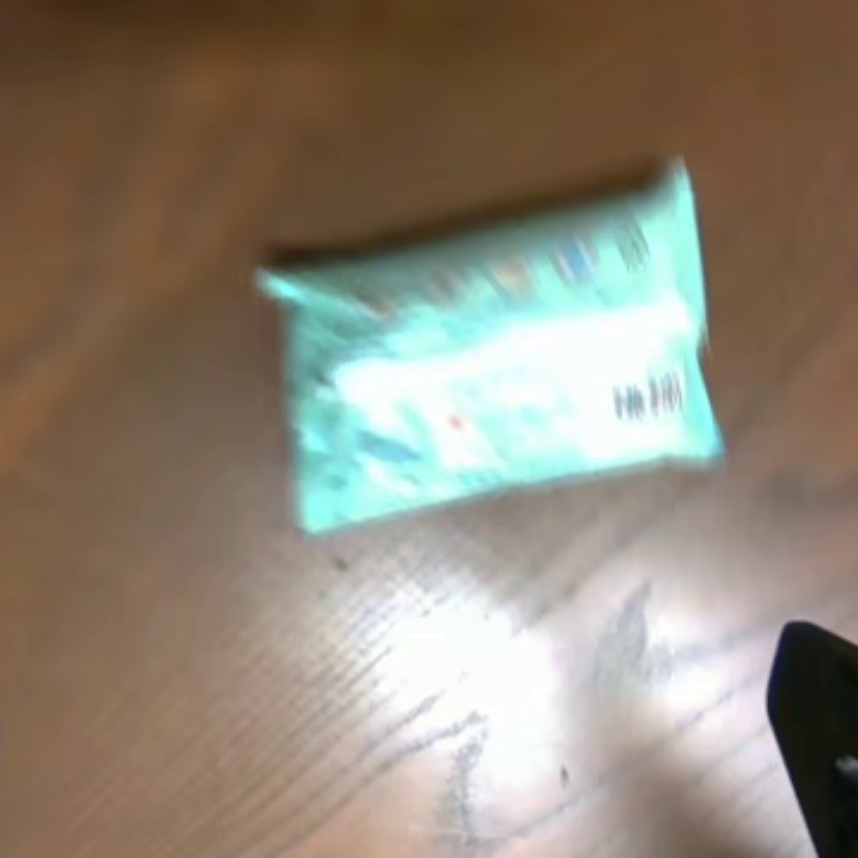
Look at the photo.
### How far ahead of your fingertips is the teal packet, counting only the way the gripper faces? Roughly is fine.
6 inches

